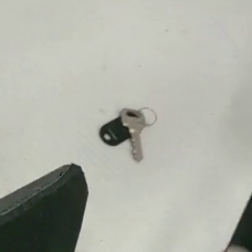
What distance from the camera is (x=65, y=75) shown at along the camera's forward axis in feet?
1.476

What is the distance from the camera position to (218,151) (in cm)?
49.6

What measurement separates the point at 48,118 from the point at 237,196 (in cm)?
19.9

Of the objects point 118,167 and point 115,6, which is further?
point 115,6

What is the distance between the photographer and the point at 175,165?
0.459 metres

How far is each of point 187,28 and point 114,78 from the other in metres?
0.146

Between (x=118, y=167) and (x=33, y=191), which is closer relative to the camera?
(x=33, y=191)

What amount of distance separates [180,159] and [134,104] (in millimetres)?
69

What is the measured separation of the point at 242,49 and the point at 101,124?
0.850 feet

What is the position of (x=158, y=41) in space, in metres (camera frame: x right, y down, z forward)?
(0.037, -0.094, 0.536)

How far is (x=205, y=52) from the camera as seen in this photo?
56.8 centimetres

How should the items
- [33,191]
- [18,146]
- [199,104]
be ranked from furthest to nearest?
[199,104]
[18,146]
[33,191]

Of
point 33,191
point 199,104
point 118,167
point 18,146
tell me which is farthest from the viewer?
point 199,104

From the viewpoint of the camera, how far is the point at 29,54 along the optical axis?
444mm

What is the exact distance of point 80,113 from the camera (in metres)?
0.437

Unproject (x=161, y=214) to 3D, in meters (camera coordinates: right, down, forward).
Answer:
(0.032, 0.078, 0.424)

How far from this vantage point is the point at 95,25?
499mm

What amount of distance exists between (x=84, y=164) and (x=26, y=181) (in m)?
0.051

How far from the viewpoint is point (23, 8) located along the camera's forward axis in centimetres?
46.6

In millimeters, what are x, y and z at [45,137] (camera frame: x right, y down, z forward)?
(-62, 9, 410)

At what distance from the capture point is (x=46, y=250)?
0.411 feet

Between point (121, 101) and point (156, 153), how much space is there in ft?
0.196
